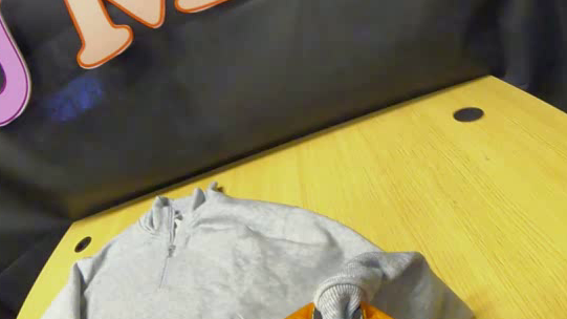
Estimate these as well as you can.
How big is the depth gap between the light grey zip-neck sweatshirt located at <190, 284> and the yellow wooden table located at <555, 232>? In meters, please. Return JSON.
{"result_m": 0.125}
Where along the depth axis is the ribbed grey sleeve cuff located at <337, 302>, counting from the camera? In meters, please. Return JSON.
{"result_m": 0.128}
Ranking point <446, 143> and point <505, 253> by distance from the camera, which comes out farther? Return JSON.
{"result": "point <446, 143>"}
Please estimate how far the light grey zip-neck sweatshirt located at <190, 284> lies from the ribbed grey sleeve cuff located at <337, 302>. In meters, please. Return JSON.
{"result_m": 0.304}
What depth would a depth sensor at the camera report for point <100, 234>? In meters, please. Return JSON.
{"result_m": 0.668}
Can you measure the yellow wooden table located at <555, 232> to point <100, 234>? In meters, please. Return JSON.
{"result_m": 0.816}
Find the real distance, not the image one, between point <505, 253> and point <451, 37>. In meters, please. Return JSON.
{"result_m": 0.504}
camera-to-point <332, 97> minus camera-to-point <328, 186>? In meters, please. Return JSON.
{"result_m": 0.132}
